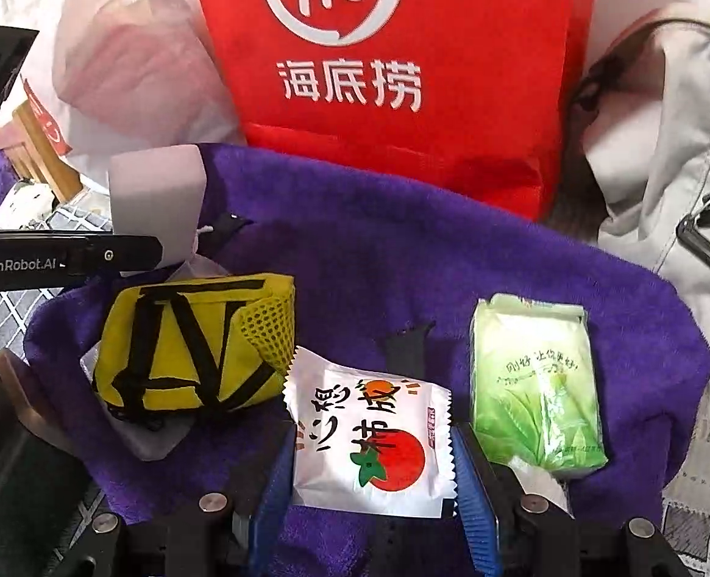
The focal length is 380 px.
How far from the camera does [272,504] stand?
77 mm

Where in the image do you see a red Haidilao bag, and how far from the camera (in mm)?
(397, 43), 153 mm

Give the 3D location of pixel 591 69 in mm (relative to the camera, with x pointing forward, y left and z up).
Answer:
(166, -139, 139)

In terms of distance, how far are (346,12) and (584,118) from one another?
0.139 metres

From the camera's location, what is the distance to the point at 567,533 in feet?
0.183

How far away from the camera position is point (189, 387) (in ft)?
0.490

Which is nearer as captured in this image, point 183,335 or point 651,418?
point 651,418

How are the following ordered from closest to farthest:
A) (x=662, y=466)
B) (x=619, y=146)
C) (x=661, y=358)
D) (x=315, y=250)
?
(x=662, y=466) < (x=661, y=358) < (x=619, y=146) < (x=315, y=250)

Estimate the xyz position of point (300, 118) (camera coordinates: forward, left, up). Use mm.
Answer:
(225, 36, 111)

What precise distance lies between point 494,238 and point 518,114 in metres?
0.065

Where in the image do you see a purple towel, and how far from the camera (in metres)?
[397, 262], 0.204 metres

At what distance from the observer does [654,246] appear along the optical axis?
14.2cm

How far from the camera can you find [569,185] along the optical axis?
210mm

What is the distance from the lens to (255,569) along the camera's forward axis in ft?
0.192

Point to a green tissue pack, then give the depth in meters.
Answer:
(537, 384), 0.123 meters

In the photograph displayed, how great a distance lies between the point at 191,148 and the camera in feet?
0.573

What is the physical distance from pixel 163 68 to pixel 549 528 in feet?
1.125

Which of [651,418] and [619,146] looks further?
[619,146]

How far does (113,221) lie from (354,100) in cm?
14.1

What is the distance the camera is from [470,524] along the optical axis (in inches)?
3.00
